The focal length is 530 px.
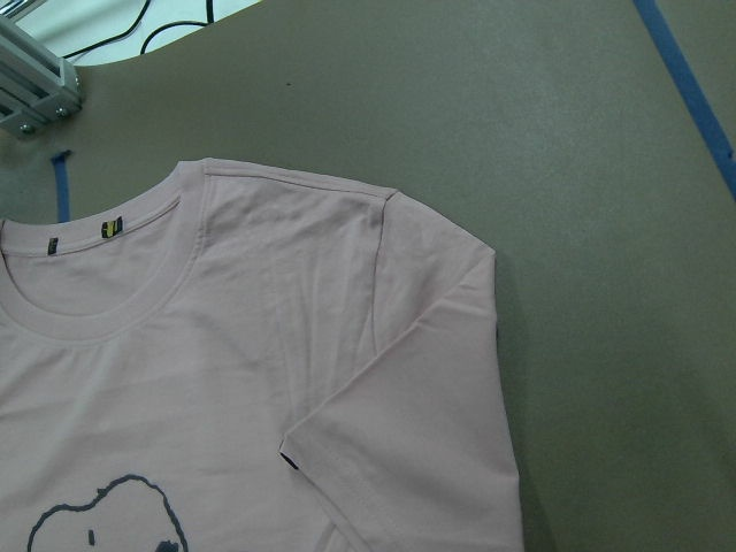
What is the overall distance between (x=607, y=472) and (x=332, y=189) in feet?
0.695

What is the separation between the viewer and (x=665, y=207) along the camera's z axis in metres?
0.270

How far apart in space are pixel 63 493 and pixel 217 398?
11.6cm

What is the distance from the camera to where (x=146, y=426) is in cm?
31.9

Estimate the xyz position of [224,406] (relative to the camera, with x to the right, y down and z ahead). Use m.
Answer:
(-0.084, 0.077, 0.308)

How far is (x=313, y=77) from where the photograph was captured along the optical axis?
0.354 m

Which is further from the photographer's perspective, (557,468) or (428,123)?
(428,123)

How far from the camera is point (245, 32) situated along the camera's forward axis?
38.1 cm

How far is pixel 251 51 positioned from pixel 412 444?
286 mm

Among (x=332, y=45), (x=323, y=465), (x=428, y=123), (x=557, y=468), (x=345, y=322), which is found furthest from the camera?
(x=332, y=45)

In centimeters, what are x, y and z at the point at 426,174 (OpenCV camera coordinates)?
(3.3, -5.9, 31.3)

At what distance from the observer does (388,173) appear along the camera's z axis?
1.051 feet

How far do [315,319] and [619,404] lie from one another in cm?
16.3

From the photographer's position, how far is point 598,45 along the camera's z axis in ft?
0.995

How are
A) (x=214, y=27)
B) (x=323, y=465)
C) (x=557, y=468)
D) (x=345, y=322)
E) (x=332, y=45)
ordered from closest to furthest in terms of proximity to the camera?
1. (x=557, y=468)
2. (x=323, y=465)
3. (x=345, y=322)
4. (x=332, y=45)
5. (x=214, y=27)

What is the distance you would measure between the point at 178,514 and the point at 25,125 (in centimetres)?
30.6

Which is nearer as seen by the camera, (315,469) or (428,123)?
(315,469)

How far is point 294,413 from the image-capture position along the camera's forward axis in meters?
0.295

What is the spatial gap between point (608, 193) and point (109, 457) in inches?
12.75

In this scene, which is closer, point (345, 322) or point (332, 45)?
point (345, 322)

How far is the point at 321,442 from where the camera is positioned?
0.919 feet

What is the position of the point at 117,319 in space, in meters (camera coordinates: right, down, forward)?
(-0.163, 0.029, 0.345)

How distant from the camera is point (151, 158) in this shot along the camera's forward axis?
37.5cm
